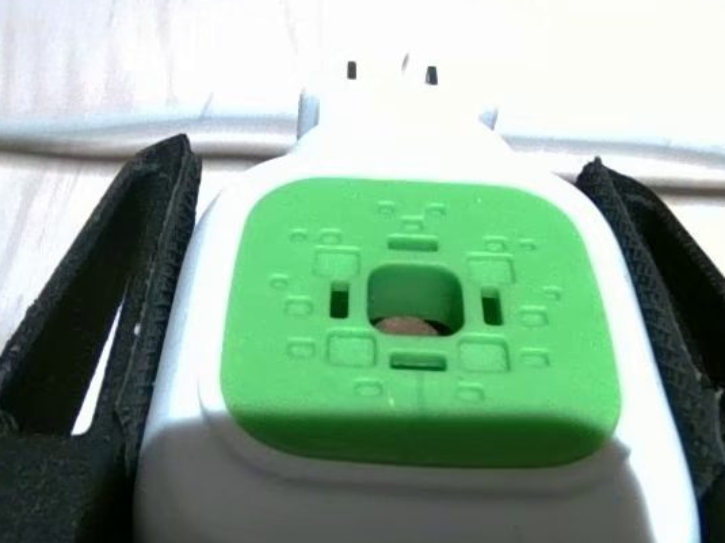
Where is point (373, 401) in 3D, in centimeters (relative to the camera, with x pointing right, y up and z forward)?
(0.1, -1.1, 7.3)

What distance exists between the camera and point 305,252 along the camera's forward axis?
3.33 inches

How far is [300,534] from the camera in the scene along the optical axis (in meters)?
0.069

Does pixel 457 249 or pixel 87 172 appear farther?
pixel 87 172

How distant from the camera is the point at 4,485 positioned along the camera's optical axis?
2.70 inches

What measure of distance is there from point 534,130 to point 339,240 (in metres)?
0.201

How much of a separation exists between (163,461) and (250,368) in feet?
0.034

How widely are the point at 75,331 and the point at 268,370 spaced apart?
0.081 ft

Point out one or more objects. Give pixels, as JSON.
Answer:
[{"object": "cord", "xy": [92, 129]}]

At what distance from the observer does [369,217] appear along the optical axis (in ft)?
0.291

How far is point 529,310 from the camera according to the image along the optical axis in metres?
0.082

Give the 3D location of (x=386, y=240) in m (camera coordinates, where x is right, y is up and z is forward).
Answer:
(0.002, 0.003, 0.086)

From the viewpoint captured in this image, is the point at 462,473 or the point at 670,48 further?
the point at 670,48

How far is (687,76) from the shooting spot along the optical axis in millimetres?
291

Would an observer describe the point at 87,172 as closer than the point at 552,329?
No

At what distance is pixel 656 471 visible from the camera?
0.243ft

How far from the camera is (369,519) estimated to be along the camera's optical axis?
2.75 inches
